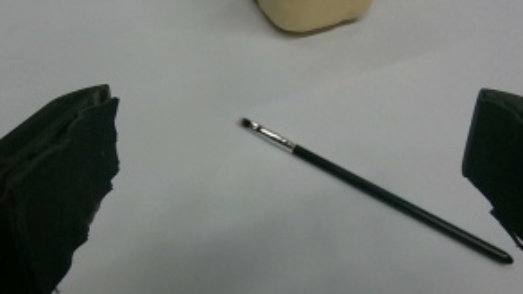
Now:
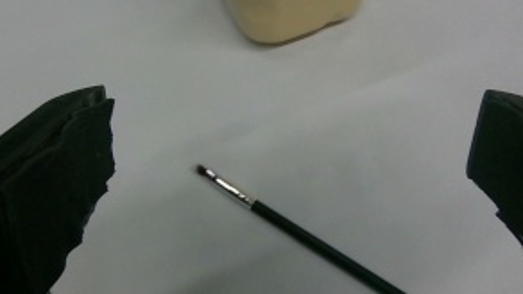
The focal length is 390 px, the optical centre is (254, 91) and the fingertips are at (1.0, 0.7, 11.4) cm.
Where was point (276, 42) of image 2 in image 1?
[302, 31]
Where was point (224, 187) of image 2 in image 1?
[268, 135]
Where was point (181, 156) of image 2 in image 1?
[225, 114]
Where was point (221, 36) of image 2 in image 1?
[252, 28]
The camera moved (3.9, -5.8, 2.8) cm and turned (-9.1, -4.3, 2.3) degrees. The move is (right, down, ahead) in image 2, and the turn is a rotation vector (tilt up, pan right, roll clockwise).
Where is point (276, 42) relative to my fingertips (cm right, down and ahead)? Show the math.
In image 1: (302, 31)
Lens distortion: small
With the camera's turn undone = (302, 31) rotated by (9.1, 4.3, -2.3) degrees = (331, -38)
Parallax in y = -38 − 42 = -80 px
Pixels from centre = -38 − 91 = -129 px
Depth = (focal length × move down − pixels from centre × move ahead) ÷ parallax = (390 × (-5.8) − (-129) × 2.8) ÷ (-80) = (-2262 − (-361.2)) ÷ (-80) = -1900.8 ÷ (-80) = 23.8 cm
Right of the camera = (x − centre x) × depth ÷ focal length = (276 − 254) × 23.8 ÷ 390 = 1.3 cm
Down from the camera = (y − centre y) × depth ÷ focal length = (42 − 91) × 23.8 ÷ 390 = -3.0 cm
From the fingertips = (right, down, depth) − fingertips = (1.3, -3.0, 23.8) − (1.0, 0.7, 11.4) = (0.3, -3.7, 12.4) cm
Is that point where the fingertips would close? no
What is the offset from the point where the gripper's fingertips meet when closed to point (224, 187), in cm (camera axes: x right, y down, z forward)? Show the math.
In image 1: (268, 135)
Lens distortion: small
With the camera's turn undone = (268, 135) rotated by (9.1, 4.3, -2.3) degrees = (298, 72)
Parallax in y = 72 − 187 = -115 px
Pixels from centre = 72 − 91 = -19 px
Depth = (focal length × move down − pixels from centre × move ahead) ÷ parallax = (390 × (-5.8) − (-19) × 2.8) ÷ (-115) = (-2262 − (-53.2)) ÷ (-115) = -2208.8 ÷ (-115) = 19.2 cm
Right of the camera = (x − centre x) × depth ÷ focal length = (224 − 254) × 19.2 ÷ 390 = -1.5 cm
Down from the camera = (y − centre y) × depth ÷ focal length = (187 − 91) × 19.2 ÷ 390 = 4.7 cm
From the fingertips = (right, down, depth) − fingertips = (-1.5, 4.7, 19.2) − (1.0, 0.7, 11.4) = (-2.5, 4.0, 7.8) cm
Is that point where the fingertips would close? no
